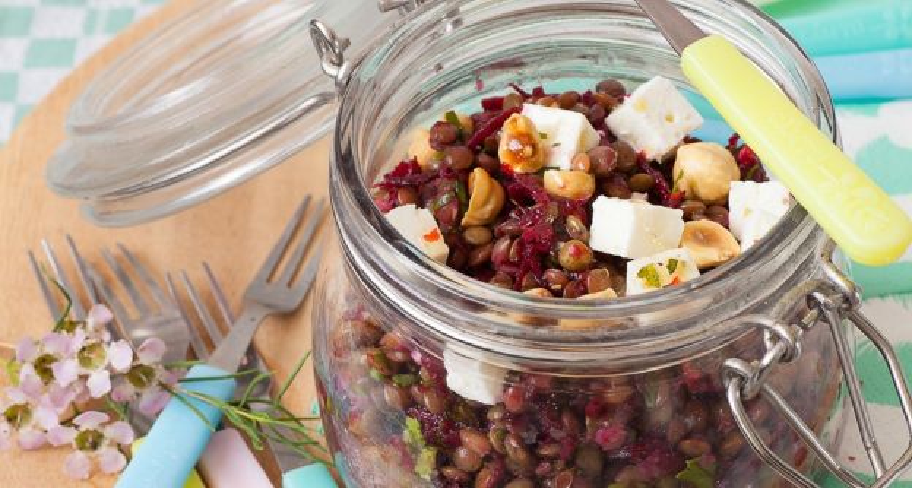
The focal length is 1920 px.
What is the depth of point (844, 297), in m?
0.354
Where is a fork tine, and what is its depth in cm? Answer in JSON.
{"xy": [281, 244], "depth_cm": 47.9}
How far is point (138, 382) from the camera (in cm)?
43.5
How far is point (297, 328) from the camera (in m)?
0.464
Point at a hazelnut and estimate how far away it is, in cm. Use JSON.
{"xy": [705, 171], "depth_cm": 38.9}
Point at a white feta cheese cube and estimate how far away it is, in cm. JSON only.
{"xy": [654, 119], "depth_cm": 39.7}
